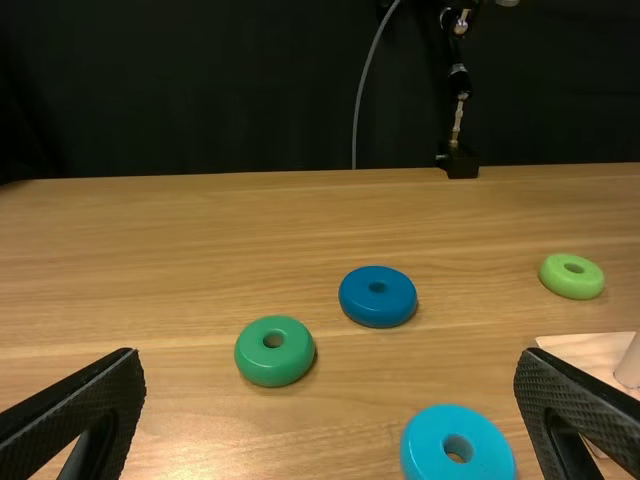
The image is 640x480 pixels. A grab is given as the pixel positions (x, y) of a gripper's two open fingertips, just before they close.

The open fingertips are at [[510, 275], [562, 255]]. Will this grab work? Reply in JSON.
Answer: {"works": false, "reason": "slips"}

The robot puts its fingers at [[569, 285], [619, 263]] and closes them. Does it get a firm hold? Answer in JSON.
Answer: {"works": false, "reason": "finger_hits_object"}

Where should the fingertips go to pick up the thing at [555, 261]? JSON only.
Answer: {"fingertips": [[527, 266], [614, 297]]}

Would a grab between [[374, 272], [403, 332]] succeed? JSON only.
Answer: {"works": true}

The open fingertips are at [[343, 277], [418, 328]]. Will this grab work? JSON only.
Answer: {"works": true}

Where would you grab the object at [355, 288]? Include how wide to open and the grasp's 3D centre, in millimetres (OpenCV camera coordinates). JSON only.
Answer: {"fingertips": [[328, 294], [427, 306]], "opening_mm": 86, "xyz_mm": [47, 55, 344]}

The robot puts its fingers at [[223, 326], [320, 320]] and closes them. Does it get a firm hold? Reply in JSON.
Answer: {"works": false, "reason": "slips"}

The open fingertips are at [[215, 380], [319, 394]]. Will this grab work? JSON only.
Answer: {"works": false, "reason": "slips"}

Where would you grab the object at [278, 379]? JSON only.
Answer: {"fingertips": [[220, 362], [327, 349]]}

